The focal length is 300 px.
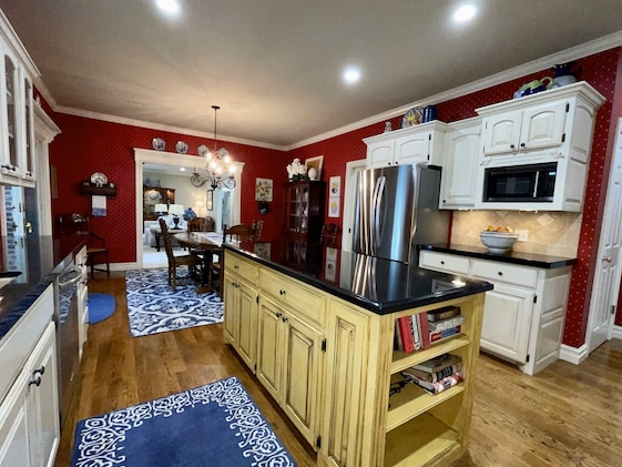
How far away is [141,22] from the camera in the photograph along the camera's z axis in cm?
247

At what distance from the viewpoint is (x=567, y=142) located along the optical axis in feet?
7.96

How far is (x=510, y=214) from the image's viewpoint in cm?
309

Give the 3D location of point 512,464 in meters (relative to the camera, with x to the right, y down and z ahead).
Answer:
(1.04, 1.19, 1.55)

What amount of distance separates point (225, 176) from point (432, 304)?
19.3 ft

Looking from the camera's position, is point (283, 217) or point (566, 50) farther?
point (283, 217)

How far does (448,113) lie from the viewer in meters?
3.75

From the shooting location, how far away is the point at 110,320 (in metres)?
3.14

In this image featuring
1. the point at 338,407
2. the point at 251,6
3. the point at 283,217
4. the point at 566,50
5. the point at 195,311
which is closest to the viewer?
the point at 338,407

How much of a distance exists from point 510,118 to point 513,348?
196cm

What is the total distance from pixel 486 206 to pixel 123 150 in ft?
18.3

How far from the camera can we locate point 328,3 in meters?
2.21

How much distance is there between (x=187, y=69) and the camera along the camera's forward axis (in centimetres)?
324

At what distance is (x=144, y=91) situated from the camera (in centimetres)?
391

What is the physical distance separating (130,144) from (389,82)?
4453 millimetres

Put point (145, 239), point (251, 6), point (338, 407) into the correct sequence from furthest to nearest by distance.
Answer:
point (145, 239)
point (251, 6)
point (338, 407)

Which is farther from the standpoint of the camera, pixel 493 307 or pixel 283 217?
pixel 283 217

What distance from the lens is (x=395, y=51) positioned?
2831mm

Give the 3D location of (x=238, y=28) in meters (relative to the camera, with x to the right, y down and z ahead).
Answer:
(-0.59, -1.66, 2.51)

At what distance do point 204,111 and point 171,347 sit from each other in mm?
3502

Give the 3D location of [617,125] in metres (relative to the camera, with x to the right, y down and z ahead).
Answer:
(2.56, -0.90, 2.63)

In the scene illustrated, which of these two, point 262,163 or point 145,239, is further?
point 145,239

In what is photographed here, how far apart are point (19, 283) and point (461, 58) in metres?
3.58
